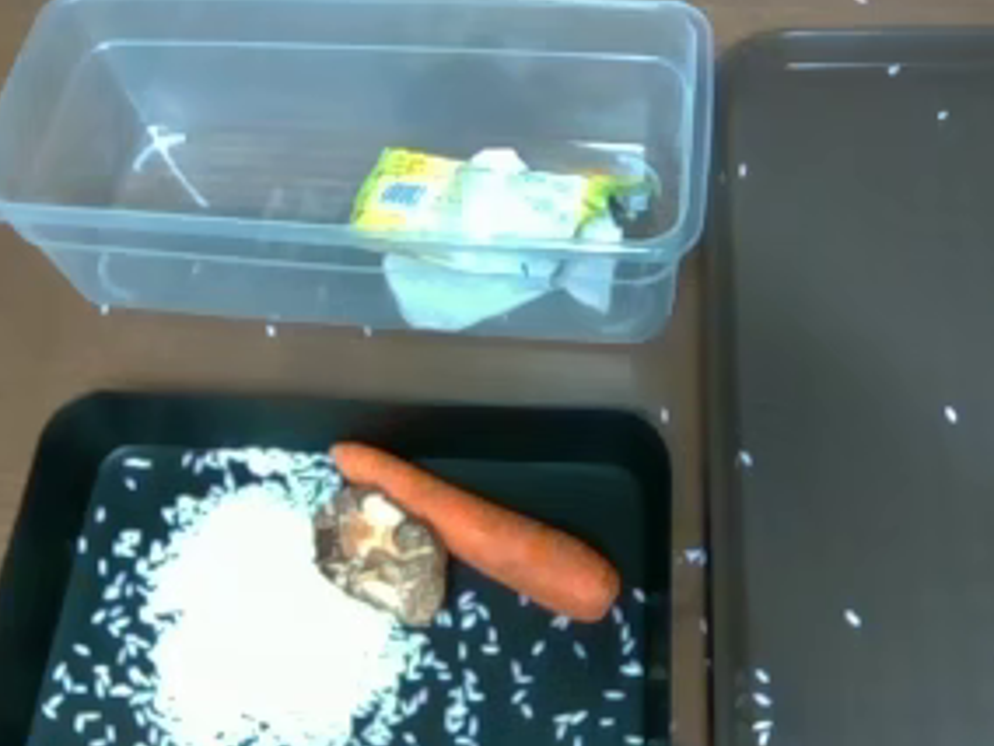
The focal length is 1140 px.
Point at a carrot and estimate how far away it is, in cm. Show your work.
Position in the image: (498, 541)
Opposite edges: (338, 461), (613, 599)
Size in the image = √((613 - 338)² + (599 - 461)²) = 308 px
Actual size ≈ 13.0 cm
Distance = focal length · actual size / size in the image = 1140 · 13.0 / 308 = 48.1 cm
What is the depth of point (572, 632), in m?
0.46
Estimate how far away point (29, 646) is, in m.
0.47
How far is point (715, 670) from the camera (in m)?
0.44
